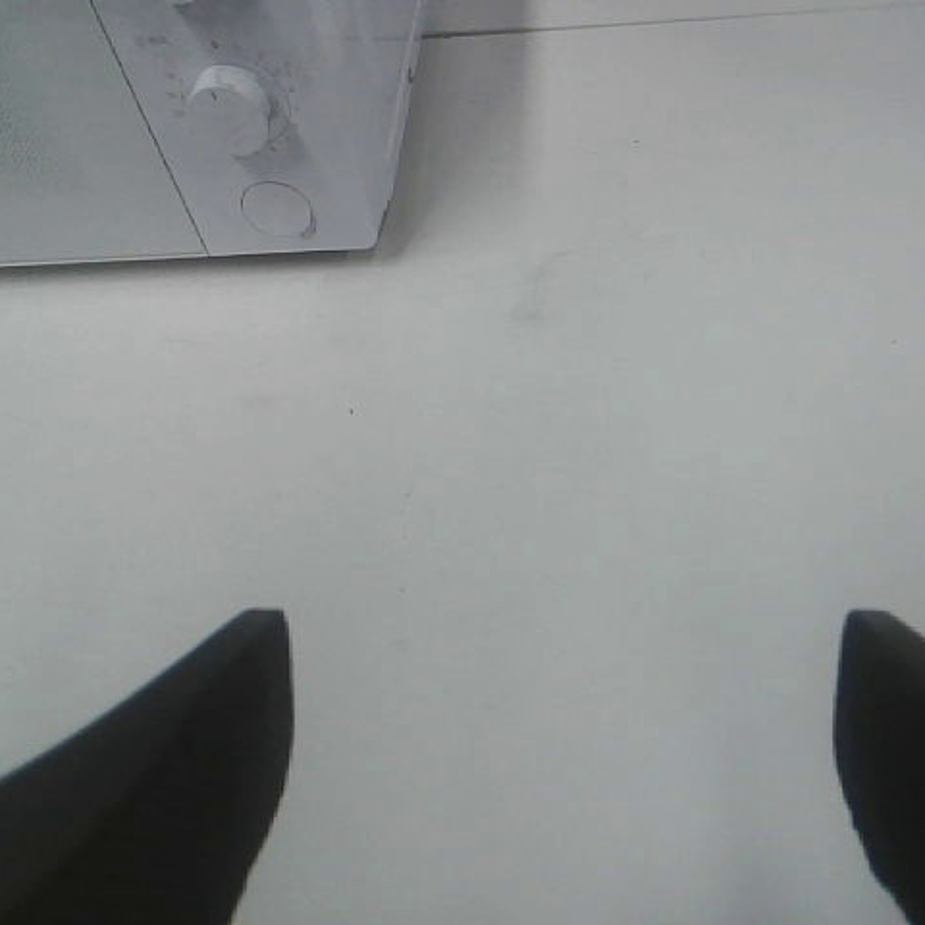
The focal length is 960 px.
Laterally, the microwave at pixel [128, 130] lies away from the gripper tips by 20.1 centimetres left.
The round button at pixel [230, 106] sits 38.8 centimetres from the gripper's fingertips.
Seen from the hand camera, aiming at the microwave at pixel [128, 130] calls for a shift up.
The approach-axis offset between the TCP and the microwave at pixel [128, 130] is 38.5 centimetres.
